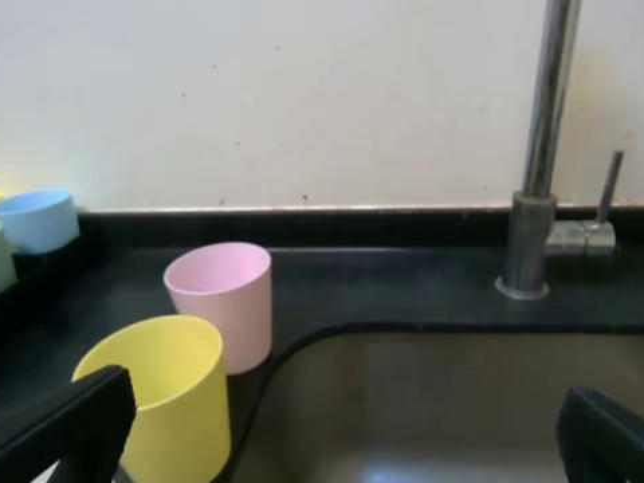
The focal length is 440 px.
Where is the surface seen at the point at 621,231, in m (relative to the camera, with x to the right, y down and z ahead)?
(0.343, -0.012, 0.482)

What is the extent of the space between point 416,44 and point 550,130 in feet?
0.521

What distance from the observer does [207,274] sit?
35.9 cm

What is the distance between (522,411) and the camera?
0.987 feet

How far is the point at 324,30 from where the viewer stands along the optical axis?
1.443ft

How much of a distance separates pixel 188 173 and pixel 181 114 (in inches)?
2.65

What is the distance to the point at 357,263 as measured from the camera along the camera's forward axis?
490 millimetres

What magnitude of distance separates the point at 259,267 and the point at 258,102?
21.3cm

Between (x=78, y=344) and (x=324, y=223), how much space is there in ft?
0.889

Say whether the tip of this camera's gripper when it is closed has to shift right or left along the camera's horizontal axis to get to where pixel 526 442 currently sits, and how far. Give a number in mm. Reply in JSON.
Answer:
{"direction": "right", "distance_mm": 129}

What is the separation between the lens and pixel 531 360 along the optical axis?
34.2 cm

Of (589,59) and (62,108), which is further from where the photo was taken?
(62,108)

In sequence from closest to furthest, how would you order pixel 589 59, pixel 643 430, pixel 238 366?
pixel 643 430 < pixel 238 366 < pixel 589 59

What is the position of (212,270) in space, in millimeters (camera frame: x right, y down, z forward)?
(-88, 24, 362)

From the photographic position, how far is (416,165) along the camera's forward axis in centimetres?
48.5

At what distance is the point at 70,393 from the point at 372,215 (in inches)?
17.10

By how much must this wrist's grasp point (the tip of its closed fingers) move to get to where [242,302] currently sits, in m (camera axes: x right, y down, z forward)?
(-0.062, 0.008, 0.218)

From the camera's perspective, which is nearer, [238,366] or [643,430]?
[643,430]

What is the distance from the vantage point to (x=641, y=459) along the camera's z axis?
0.070 m

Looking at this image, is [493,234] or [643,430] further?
[493,234]

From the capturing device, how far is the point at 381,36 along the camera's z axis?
436 mm

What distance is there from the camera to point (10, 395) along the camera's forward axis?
0.348 m

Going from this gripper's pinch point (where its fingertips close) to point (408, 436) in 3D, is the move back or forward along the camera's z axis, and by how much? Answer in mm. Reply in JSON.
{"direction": "forward", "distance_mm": 194}

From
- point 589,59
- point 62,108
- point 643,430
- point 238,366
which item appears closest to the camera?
point 643,430

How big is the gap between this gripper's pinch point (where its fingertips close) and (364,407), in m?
0.238

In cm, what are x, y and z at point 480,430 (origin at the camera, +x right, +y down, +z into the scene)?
(10.8, 12.8, 29.0)

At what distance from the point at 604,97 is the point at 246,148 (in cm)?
38.6
